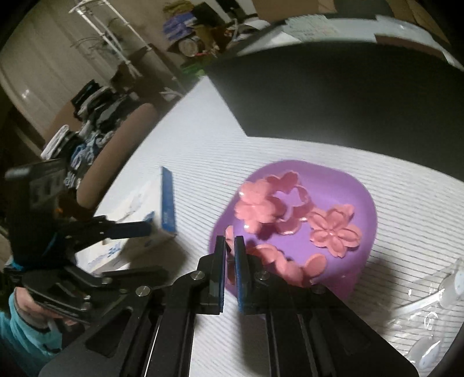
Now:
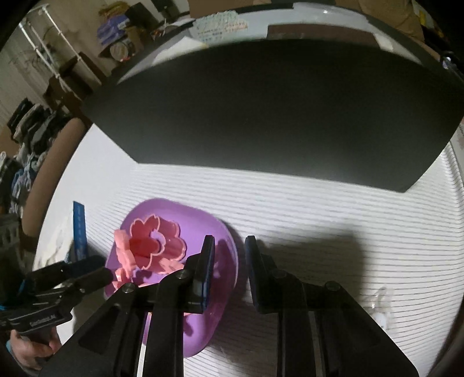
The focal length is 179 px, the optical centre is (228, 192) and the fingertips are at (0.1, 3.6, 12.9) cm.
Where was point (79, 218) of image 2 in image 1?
[167, 183]
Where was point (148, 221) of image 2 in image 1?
[285, 177]
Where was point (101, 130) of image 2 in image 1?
[220, 95]
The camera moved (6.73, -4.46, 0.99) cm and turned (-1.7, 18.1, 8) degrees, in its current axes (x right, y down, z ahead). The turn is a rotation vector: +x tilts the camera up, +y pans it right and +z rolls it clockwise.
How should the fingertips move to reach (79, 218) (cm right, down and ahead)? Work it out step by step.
Match in image 1: (167, 183)
Lens distortion: too large to triangulate
Estimated depth ≈ 20.8 cm
Right of the camera ≈ -23.7 cm
Down from the camera ≈ 4.2 cm
From the fingertips = (right, down, depth) - fingertips = (-23.7, 4.2, 20.8) - (0.1, 3.6, 12.9) = (-23.8, 0.6, 7.9) cm
Between the fingers? no
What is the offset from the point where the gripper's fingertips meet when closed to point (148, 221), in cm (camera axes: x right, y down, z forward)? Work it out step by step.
Match in image 1: (285, 177)
Lens distortion: too large to triangulate
Estimated depth ≈ 14.1 cm
Right of the camera ≈ -6.8 cm
Down from the camera ≈ 2.5 cm
From the fingertips = (right, down, depth) - fingertips = (-6.8, 2.5, 14.1) - (0.1, 3.6, 12.9) = (-6.9, -1.1, 1.2) cm
Between the fingers? no
